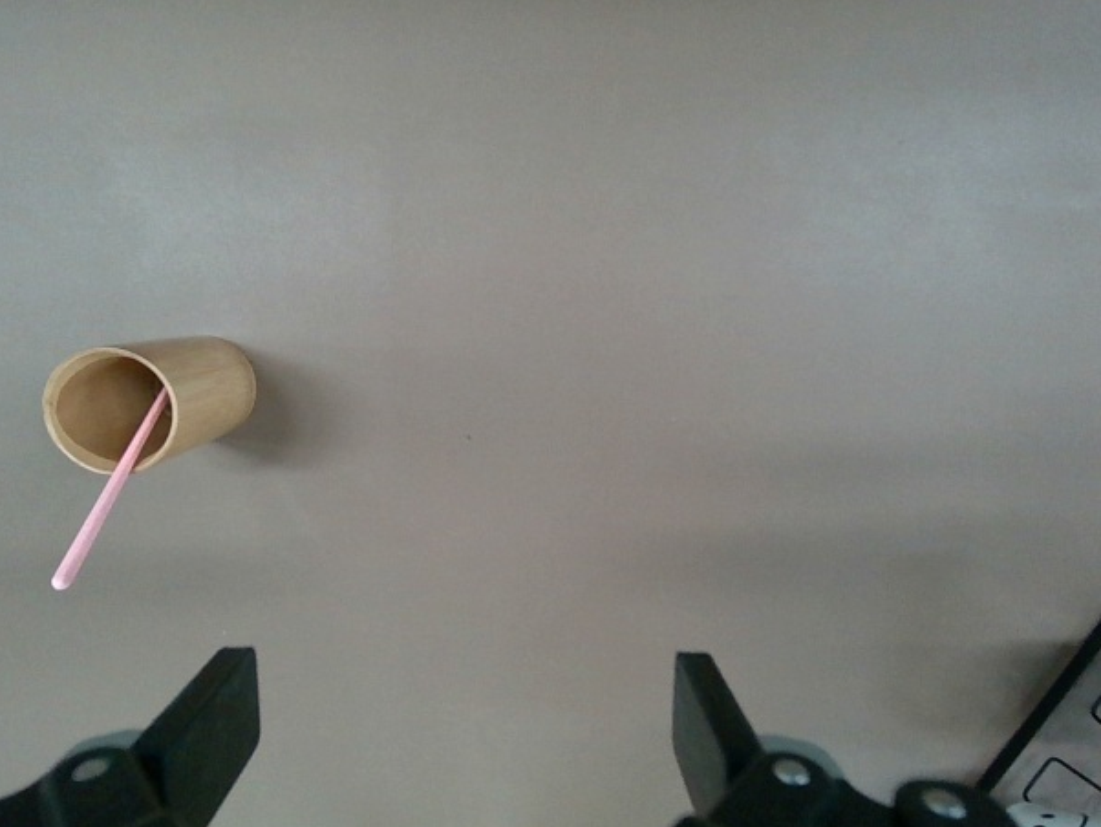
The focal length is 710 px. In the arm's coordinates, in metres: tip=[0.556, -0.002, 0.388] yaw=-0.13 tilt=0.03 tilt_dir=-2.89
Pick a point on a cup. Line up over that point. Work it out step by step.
Cup: at (99, 394)
Where the gripper would land: (516, 423)
Error right in the image ≈ -0.276 m
Error up in the image ≈ 0.035 m
Image right, in the arm's axes = (cos(yaw), sin(yaw)) = (cos(-0.13), sin(-0.13)) = (0.992, -0.130)
Image up, in the arm's axes = (-sin(yaw), cos(yaw)) = (0.130, 0.992)
Move = error right × image right + error up × image up = -0.276 × (0.992, -0.130) + 0.035 × (0.130, 0.992) = (-0.269, 0.071) m
Goal = tip + move = (0.556, -0.002) + (-0.269, 0.071) = (0.287, 0.069) m
Length of the move = √((-0.269)² + 0.071²) = 0.278 m
Lined up to begin with (within 0.02 m)? 0.278 ≥ 0.02, so no
